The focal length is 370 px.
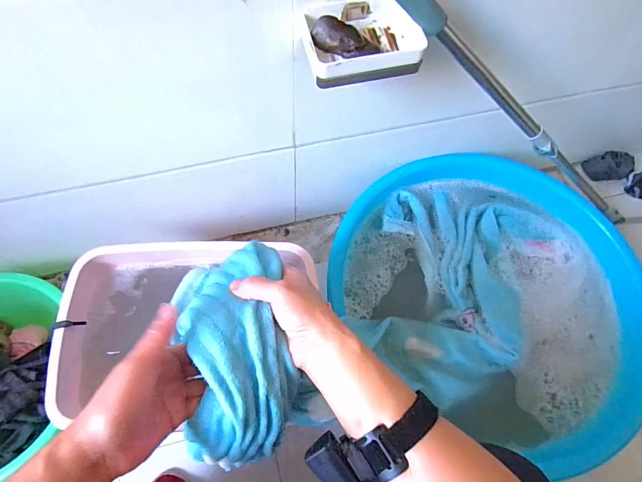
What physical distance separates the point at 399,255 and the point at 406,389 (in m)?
0.471

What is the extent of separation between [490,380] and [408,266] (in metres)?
0.253

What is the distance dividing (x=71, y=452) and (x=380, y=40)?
50.3cm

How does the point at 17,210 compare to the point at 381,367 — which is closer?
the point at 381,367

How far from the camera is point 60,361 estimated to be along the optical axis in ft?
1.822

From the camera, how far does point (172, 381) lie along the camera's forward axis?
1.069 ft

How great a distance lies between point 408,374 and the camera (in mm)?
658

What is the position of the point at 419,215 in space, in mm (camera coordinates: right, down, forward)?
(209, -53, 786)

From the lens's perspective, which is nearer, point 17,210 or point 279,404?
point 279,404

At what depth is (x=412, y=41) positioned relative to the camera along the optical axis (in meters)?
0.451

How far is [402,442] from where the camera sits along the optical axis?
0.276m

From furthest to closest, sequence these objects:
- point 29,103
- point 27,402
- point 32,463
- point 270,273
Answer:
point 29,103 → point 27,402 → point 270,273 → point 32,463

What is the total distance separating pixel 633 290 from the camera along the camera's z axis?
0.707 m

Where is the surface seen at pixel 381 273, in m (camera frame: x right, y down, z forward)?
(0.121, 0.066, 0.739)

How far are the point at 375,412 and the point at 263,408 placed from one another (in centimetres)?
10.0

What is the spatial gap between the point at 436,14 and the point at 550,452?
0.684 metres

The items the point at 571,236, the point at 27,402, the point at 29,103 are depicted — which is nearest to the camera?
the point at 27,402

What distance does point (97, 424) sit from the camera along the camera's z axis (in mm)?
256

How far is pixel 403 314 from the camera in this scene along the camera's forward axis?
28.15 inches

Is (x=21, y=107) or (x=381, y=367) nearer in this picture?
(x=381, y=367)

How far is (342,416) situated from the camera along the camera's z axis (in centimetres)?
30.9

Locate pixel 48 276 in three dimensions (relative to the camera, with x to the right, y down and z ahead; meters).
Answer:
(-0.640, 0.085, 0.849)

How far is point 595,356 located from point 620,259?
0.199 m
